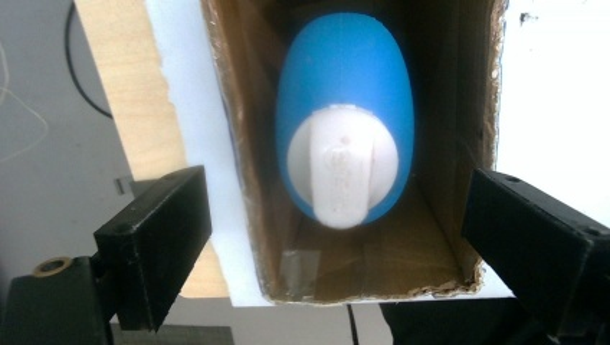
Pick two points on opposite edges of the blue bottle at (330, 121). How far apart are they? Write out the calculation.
True span: about 4.9 cm
Opposite edges: (276, 121), (413, 121)
Apparent span = 413 - 276 = 137 px
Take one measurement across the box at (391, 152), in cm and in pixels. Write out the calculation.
True span: about 9.8 cm
Opposite edges: (236, 152), (494, 152)
Apparent span = 494 - 236 = 258 px
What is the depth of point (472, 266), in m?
0.13
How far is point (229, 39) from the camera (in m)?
0.12
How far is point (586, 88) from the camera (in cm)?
24.4
